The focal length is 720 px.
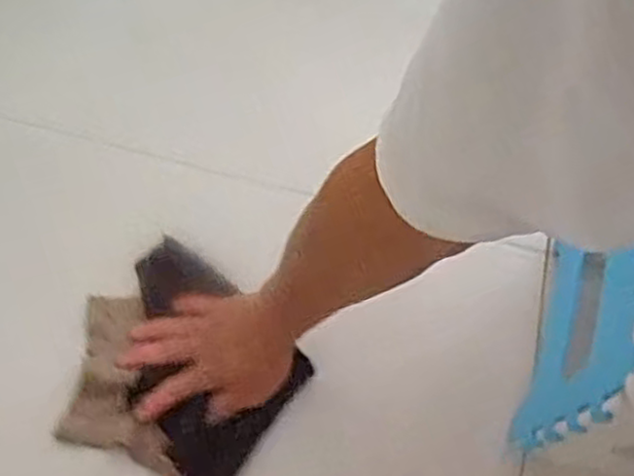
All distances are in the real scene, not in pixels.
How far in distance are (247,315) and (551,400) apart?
0.246 metres

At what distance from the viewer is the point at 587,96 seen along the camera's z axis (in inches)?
7.66

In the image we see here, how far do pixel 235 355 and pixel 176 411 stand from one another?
66mm

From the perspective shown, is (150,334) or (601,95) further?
(150,334)

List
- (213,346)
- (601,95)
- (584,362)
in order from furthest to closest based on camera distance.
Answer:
(213,346) > (584,362) > (601,95)

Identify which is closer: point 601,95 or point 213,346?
point 601,95

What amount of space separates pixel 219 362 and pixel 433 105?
0.370 meters

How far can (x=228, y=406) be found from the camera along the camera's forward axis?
576mm

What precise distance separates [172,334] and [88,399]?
0.087m

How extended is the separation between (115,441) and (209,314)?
126mm

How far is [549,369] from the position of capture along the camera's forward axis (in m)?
0.592

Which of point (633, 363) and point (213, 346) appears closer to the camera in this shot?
point (633, 363)

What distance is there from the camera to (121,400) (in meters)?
0.582

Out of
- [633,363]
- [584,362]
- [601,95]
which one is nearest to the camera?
[601,95]

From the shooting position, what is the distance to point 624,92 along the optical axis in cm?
18.8

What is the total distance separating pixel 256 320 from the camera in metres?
0.591

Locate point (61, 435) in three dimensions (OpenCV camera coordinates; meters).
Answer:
(-0.208, 0.161, 0.575)

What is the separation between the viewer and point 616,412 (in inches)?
19.35

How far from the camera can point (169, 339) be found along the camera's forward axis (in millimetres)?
598

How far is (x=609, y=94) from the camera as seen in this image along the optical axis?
190mm

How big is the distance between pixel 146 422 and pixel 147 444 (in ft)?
0.055

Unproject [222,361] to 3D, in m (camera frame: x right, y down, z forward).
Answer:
(-0.078, 0.101, 0.586)

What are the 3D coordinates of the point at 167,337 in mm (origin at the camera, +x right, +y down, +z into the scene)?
(-126, 83, 599)
